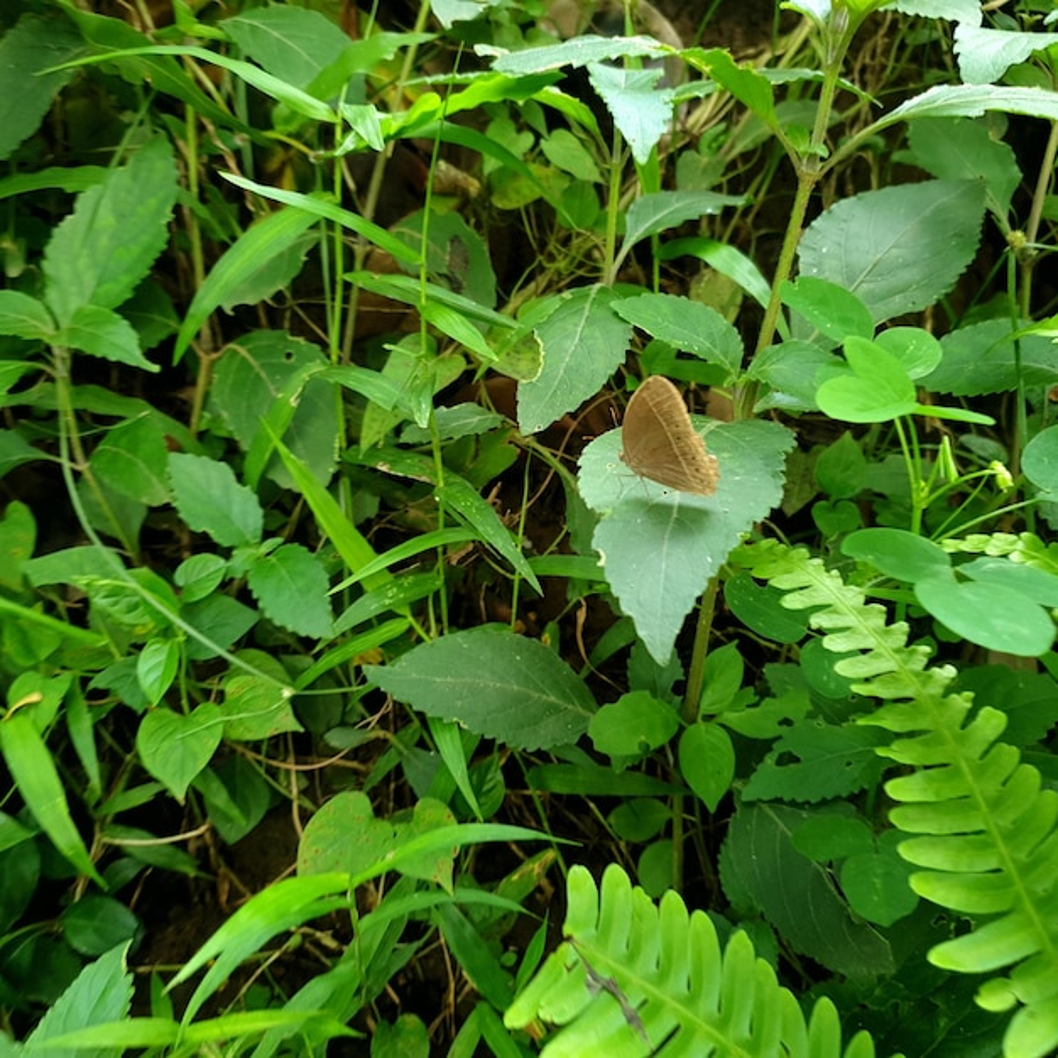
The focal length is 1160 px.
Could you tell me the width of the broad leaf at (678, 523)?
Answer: 6.1 cm
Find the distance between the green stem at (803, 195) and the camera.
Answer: 34.3 cm
